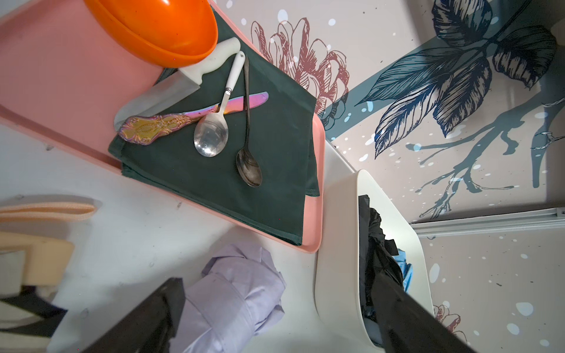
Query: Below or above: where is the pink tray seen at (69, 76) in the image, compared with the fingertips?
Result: above
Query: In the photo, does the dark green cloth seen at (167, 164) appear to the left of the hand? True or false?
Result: true
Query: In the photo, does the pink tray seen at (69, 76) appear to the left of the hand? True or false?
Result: true
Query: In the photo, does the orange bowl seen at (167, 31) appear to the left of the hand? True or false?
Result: true
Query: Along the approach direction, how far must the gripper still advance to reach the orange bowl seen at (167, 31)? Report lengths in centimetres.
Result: 18.5 centimetres
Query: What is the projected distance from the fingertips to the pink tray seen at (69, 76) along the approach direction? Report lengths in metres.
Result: 0.112 metres
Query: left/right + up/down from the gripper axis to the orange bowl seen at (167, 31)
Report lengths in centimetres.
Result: left 11.6 centimetres, up 11.8 centimetres
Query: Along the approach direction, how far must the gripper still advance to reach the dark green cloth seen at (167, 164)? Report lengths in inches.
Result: 4.4 inches
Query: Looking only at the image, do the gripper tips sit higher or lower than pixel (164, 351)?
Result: higher
